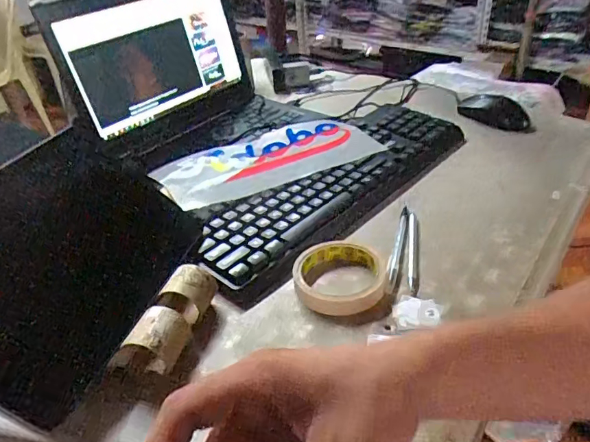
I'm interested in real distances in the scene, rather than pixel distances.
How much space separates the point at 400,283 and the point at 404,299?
0.068 ft

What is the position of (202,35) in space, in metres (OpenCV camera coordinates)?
(-0.137, -0.276, 0.736)

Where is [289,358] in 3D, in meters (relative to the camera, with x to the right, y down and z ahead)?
(-0.002, 0.062, 0.216)

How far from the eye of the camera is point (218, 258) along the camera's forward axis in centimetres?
49.4

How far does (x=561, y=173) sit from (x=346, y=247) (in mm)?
357

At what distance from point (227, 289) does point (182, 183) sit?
0.18m

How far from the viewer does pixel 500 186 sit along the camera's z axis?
617mm

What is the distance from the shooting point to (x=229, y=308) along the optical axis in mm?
466

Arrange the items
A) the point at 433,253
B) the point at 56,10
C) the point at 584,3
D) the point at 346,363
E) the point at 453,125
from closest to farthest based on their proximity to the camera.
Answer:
1. the point at 346,363
2. the point at 433,253
3. the point at 56,10
4. the point at 453,125
5. the point at 584,3

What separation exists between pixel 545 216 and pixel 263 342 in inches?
14.53

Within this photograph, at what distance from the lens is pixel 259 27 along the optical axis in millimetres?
2645

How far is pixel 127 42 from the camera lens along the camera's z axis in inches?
24.86

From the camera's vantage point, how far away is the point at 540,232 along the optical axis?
0.54 meters

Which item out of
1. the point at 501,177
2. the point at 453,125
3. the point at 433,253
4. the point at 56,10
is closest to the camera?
the point at 433,253

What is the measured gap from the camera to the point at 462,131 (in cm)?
71.7

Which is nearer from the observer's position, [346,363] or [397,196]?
[346,363]

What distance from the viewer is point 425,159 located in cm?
66.3

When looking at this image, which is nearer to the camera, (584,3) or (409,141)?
(409,141)

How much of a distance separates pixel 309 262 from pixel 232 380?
28.4 centimetres

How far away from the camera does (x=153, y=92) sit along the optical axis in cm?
69.8

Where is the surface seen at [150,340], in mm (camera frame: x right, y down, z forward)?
(-113, 94, 380)

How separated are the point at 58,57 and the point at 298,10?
2145 mm

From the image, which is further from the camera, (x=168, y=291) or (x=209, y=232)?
(x=209, y=232)
